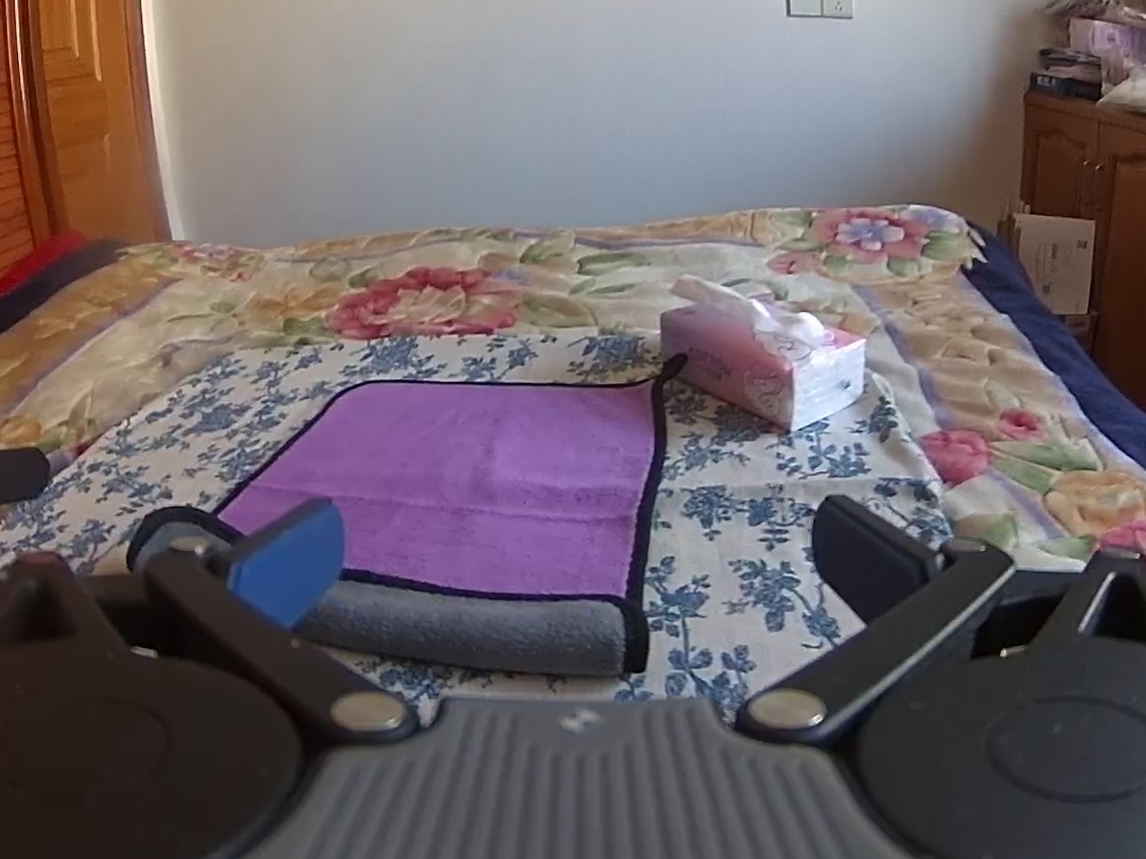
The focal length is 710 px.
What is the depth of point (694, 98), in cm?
174.8
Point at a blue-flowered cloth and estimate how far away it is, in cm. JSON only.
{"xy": [740, 609], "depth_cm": 34.8}
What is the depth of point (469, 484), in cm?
47.0
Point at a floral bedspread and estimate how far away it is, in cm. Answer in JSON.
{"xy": [1034, 479], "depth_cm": 46.5}
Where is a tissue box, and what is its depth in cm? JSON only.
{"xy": [788, 379], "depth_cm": 50.6}
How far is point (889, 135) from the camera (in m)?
1.708
